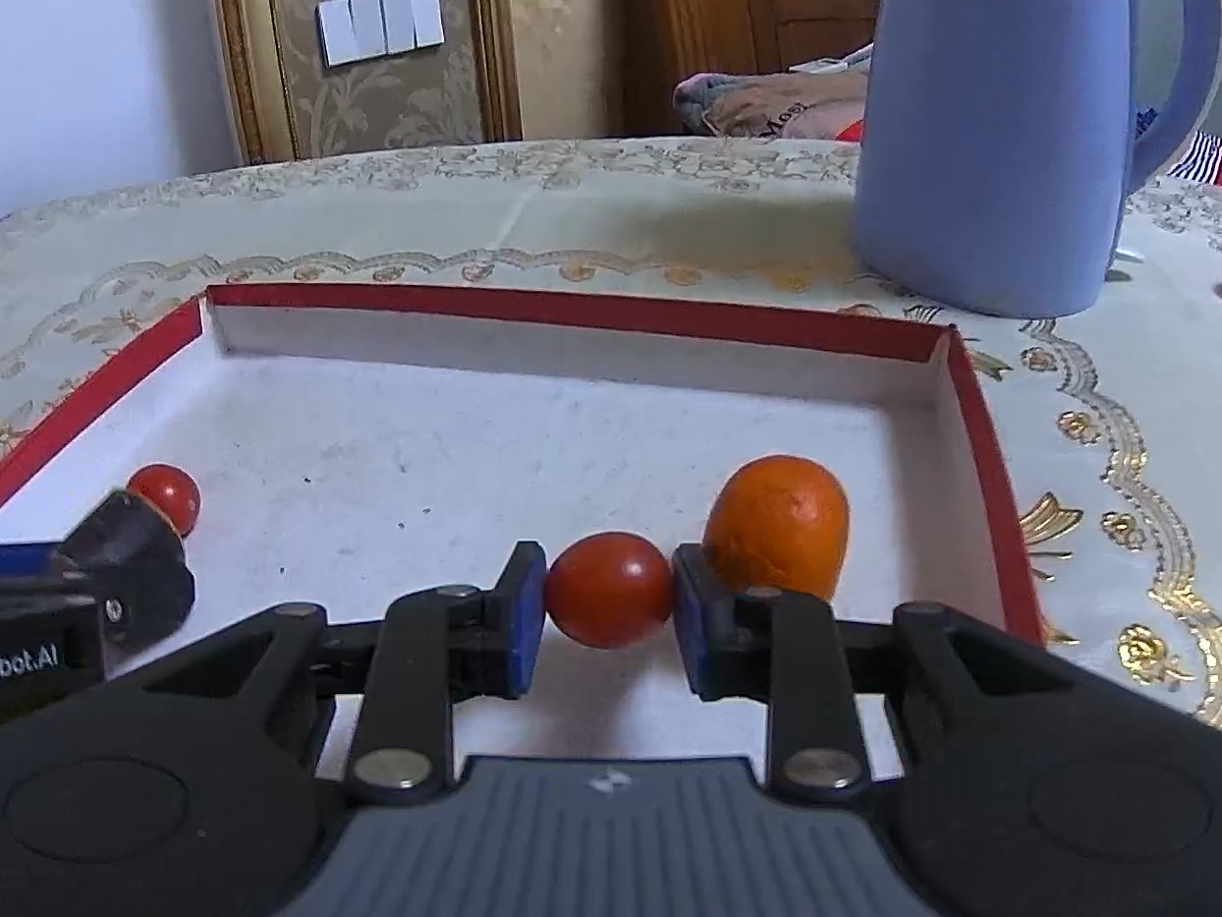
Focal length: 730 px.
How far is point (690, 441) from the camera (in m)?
0.25
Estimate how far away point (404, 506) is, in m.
0.23
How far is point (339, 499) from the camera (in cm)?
23.2
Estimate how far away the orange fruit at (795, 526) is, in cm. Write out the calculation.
Real span ≈ 3.4 cm
Opposite edges: (708, 517), (850, 532)
Apparent span = √((850 - 708)² + (532 - 517)²) = 143 px
Distance = focal length · real span / apparent span = 730 · 3.4 / 143 = 17.4 cm
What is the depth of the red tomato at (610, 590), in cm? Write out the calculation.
Real span ≈ 2.2 cm
Opposite edges: (610, 532), (610, 649)
Apparent span = 649 - 532 = 117 px
Distance = focal length · real span / apparent span = 730 · 2.2 / 117 = 13.7 cm
